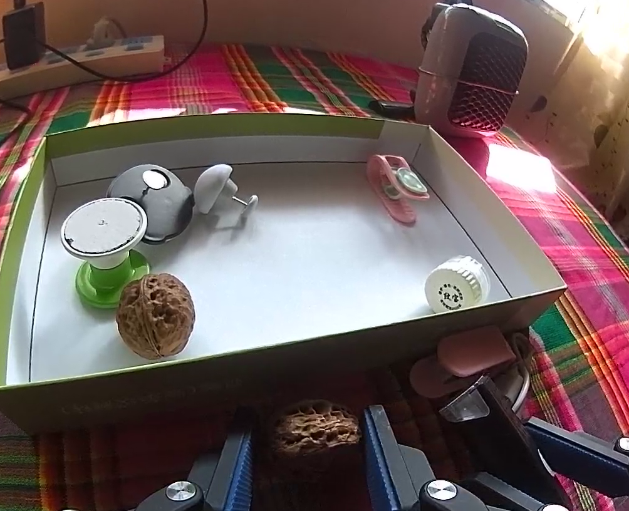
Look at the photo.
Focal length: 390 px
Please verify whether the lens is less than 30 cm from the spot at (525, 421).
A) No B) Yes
B) Yes
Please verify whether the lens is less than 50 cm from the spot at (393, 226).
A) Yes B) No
A) Yes
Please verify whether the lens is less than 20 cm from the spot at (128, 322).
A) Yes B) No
A) Yes
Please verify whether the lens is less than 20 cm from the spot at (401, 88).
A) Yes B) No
B) No
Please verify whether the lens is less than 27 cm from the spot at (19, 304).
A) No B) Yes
B) Yes
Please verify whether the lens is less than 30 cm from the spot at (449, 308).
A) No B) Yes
B) Yes
